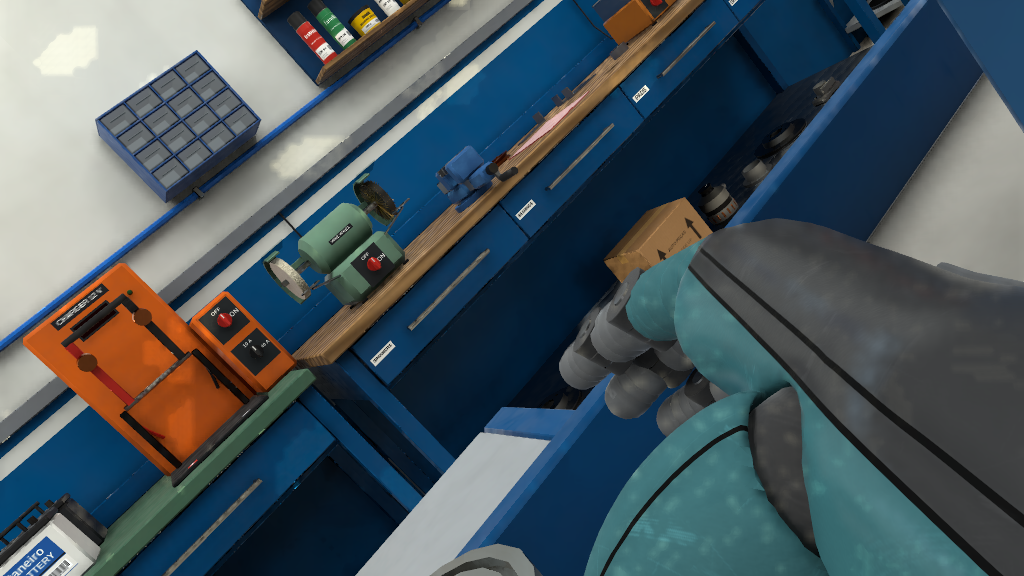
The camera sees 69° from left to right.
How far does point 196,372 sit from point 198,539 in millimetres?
587

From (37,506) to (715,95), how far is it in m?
3.190

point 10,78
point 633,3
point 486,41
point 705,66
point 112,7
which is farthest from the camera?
point 705,66

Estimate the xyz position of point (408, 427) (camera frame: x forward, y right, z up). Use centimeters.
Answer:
(210.6, -29.2, -39.4)

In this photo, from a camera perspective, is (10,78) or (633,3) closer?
(10,78)

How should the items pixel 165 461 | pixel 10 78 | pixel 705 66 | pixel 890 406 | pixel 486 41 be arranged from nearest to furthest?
pixel 890 406
pixel 165 461
pixel 10 78
pixel 486 41
pixel 705 66

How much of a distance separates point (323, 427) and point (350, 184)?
3.669 feet

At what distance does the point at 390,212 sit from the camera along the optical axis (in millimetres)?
2378

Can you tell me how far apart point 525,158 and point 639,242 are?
1.902 feet

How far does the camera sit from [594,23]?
3381mm

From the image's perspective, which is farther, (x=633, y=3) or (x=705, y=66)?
(x=705, y=66)

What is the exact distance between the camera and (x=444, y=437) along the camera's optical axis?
2.837 m

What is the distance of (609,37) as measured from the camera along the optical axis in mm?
3325

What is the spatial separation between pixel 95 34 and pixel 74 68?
0.140 m

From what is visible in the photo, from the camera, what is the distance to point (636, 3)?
2.899 m

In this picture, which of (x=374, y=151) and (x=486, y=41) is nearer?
(x=374, y=151)

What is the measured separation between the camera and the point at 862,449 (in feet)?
0.226

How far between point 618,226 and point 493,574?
10.272 feet

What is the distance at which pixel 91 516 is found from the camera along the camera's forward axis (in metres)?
2.204

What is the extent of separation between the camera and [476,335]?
2.945 m

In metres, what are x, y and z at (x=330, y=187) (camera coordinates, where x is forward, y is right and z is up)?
(2.774, -0.674, 0.373)

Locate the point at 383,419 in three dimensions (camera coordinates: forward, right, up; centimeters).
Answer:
(274.7, -47.3, -48.4)

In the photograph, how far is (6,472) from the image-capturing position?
7.367 ft
